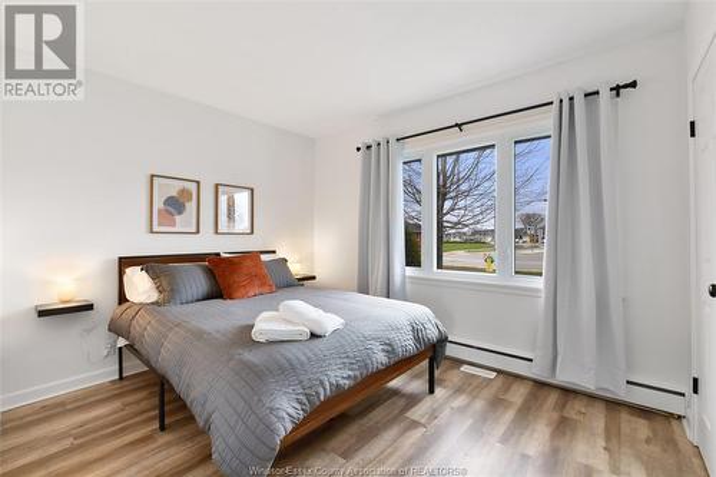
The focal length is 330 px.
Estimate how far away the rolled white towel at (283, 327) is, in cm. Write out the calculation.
Edges: (250, 335), (310, 332)
Actual span ≈ 31.6 cm
Span in pixels = √((310 - 250)² + (335 - 332)²) = 60 px
Distance = focal length · actual span / span in pixels = 330 · 31.6 / 60 = 173.8 cm
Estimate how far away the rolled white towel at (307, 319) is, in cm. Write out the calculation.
Edges: (280, 302), (342, 328)
Actual span ≈ 37.4 cm
Span in pixels = √((342 - 280)² + (328 - 302)²) = 67 px
Distance = focal length · actual span / span in pixels = 330 · 37.4 / 67 = 184.2 cm
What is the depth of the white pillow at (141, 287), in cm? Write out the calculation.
Edges: (141, 266), (141, 303)
Actual span ≈ 29.3 cm
Span in pixels = 303 - 266 = 37 px
Distance = focal length · actual span / span in pixels = 330 · 29.3 / 37 = 261.3 cm
